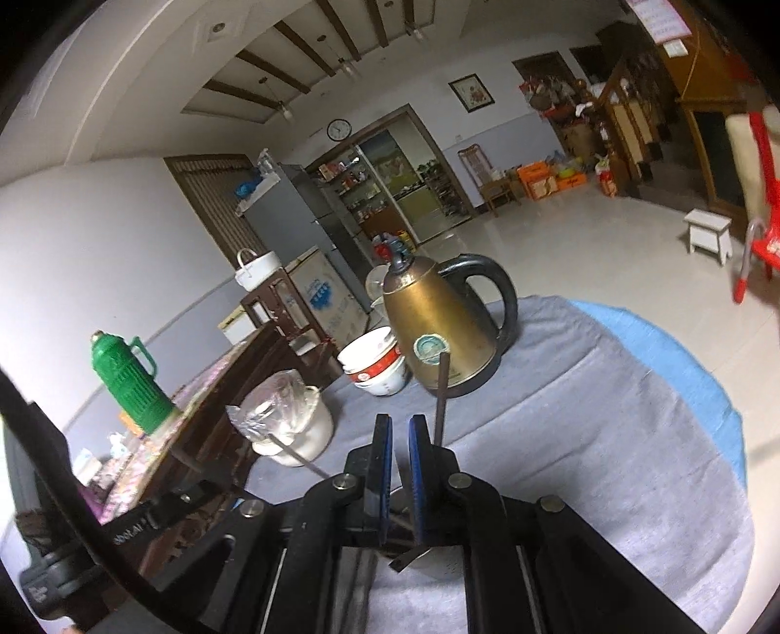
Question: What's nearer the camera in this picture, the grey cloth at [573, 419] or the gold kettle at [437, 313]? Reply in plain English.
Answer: Should be the grey cloth.

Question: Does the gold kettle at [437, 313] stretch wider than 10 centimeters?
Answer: Yes.

